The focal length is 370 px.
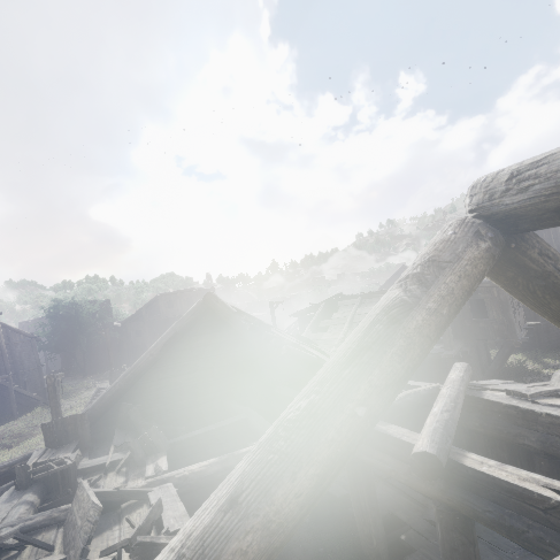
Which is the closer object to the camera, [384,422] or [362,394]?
[362,394]

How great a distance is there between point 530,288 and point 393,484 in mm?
9656

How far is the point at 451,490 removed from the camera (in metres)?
5.25

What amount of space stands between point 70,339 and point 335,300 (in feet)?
134

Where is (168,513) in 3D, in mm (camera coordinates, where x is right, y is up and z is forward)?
(-1517, -3181, 4791)

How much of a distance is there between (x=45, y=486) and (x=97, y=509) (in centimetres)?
368

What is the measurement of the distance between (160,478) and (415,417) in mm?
6446

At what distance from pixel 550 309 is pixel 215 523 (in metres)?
2.84

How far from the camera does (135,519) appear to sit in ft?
16.2

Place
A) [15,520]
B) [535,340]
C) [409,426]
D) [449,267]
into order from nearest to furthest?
[449,267], [15,520], [409,426], [535,340]

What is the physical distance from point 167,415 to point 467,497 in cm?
776

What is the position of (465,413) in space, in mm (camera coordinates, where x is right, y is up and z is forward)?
(3982, -2911, 7896)

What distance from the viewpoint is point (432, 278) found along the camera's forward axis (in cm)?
227

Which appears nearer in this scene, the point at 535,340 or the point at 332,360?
the point at 332,360

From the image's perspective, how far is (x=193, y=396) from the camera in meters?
10.6

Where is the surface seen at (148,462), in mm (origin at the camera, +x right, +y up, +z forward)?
(-2519, -3528, 6813)

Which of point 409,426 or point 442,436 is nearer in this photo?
point 442,436

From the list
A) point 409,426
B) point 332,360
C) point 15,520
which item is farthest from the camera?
point 409,426

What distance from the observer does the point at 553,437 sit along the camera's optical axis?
20.8ft

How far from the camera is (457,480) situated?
17.0 feet

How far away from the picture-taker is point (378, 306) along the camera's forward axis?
232 centimetres

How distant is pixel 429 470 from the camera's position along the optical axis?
16.2 feet

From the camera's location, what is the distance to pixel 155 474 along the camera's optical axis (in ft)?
21.1
